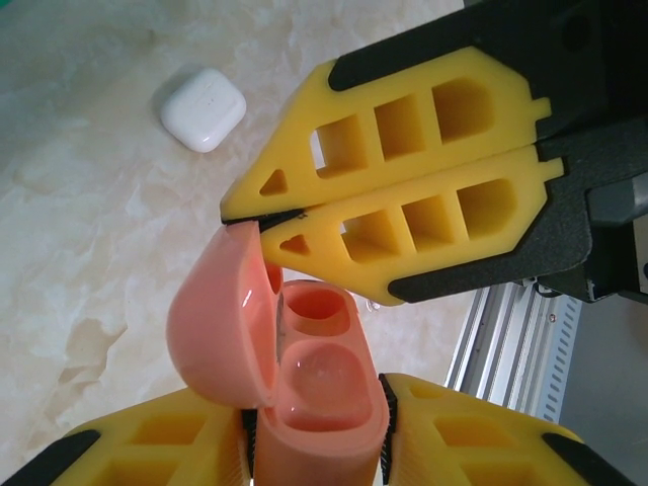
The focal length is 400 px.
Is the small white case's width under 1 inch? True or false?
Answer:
false
